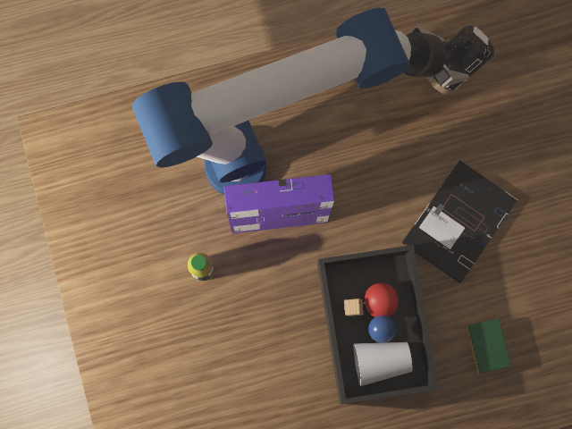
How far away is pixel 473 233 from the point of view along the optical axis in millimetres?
2204

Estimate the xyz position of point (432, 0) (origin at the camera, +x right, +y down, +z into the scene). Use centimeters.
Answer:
(44.5, -65.2, 312.4)

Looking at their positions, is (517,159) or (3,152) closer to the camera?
(517,159)

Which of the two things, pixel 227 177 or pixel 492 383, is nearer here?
pixel 227 177

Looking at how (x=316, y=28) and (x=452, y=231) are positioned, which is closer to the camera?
(x=452, y=231)

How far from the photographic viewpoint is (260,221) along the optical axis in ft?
6.845

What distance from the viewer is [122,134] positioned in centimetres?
224.3

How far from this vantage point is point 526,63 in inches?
89.82

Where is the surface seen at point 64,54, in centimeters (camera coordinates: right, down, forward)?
(-66.5, -47.9, 308.0)

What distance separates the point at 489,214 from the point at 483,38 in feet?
1.250

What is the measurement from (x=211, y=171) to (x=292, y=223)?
0.685 feet

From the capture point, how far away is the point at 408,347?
6.901 ft

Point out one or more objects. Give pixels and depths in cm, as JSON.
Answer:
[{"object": "cube", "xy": [353, 307], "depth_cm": 211.8}, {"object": "book", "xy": [459, 221], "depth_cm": 220.8}]

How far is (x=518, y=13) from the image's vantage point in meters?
2.300

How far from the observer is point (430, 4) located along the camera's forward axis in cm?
312.1

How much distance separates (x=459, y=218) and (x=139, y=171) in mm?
700

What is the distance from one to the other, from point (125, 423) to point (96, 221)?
0.434m

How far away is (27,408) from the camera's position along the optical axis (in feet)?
9.537
